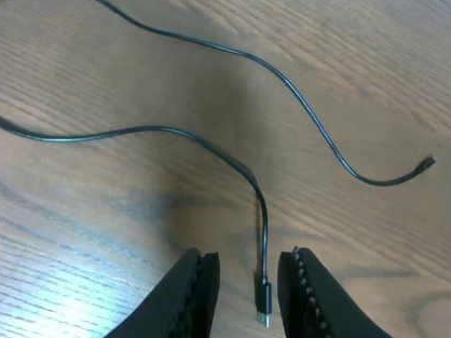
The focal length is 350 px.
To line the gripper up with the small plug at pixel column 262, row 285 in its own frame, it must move 0.196m down.
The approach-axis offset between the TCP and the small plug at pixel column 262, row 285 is 0.169m.
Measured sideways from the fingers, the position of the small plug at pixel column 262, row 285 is 0.013m to the right.
